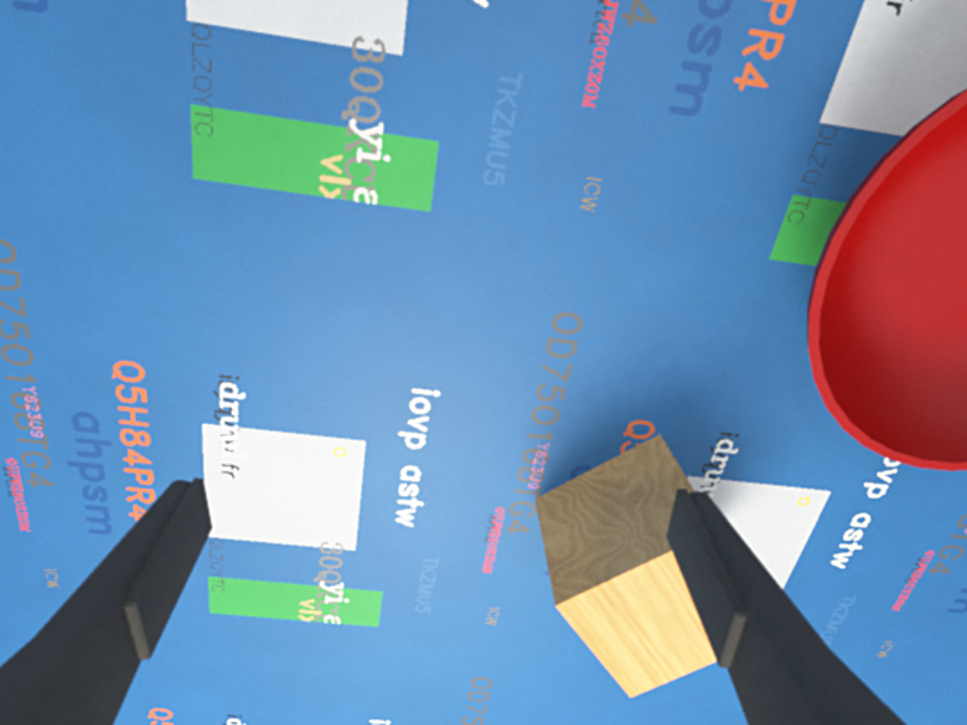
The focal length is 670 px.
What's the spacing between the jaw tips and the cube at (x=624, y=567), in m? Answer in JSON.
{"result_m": 0.08}

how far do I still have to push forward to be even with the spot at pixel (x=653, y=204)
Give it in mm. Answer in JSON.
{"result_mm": 85}

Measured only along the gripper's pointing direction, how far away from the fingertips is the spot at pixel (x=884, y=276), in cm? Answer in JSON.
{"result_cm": 8}

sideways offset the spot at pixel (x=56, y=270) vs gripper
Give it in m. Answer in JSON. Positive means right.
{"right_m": -0.12}

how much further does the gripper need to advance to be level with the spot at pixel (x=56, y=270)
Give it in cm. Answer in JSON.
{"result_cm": 8}

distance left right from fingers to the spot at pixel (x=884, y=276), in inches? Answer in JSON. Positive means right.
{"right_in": 5}

